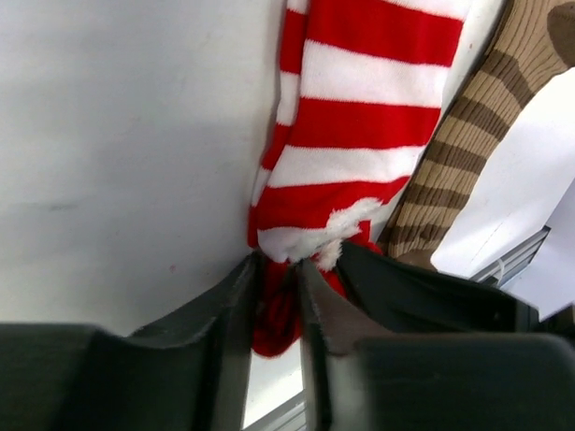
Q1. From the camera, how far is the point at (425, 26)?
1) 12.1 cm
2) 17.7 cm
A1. 1

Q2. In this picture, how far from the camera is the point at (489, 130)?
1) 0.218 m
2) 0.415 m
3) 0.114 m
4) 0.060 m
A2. 1

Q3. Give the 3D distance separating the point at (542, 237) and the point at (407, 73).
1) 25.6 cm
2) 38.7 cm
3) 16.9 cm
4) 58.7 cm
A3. 4

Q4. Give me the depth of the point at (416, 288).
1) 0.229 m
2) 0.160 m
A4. 2

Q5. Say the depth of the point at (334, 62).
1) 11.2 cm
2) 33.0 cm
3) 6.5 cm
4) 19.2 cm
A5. 1

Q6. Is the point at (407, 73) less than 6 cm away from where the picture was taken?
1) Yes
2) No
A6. 2

